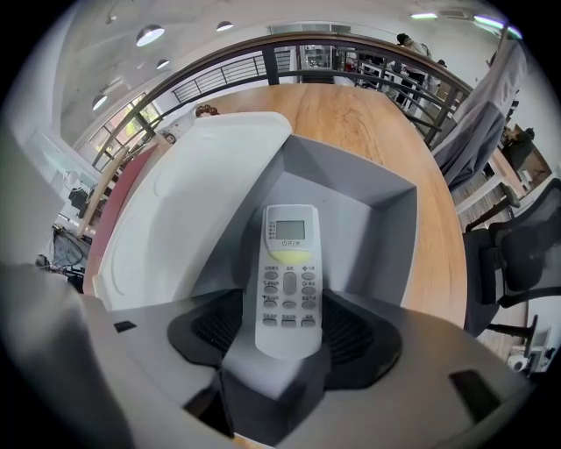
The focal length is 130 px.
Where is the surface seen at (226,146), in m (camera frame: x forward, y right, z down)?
(0.100, -0.048, -0.069)

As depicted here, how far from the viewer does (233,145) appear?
10.0cm

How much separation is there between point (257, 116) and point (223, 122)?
1.68 inches

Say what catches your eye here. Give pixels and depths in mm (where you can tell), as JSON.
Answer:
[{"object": "white lid", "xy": [193, 202], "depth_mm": 85}, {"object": "remote control", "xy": [289, 272]}, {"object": "grey container", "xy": [379, 218], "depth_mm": 128}]

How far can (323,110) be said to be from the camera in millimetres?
244

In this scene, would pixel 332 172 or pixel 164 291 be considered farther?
pixel 332 172

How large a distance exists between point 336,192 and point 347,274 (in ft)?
0.293

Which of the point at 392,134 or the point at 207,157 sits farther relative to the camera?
the point at 392,134

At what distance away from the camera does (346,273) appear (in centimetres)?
11.4

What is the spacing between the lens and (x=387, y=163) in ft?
0.539

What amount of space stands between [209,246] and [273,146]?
0.086m

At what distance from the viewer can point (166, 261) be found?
0.235 ft

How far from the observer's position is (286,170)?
0.515 feet

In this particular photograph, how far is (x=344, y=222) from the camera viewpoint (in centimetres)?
13.2

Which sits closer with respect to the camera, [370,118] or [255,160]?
[255,160]

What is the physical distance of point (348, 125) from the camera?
209 mm

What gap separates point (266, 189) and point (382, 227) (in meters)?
0.134

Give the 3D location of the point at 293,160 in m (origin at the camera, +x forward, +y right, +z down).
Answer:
(0.135, 0.012, -0.072)
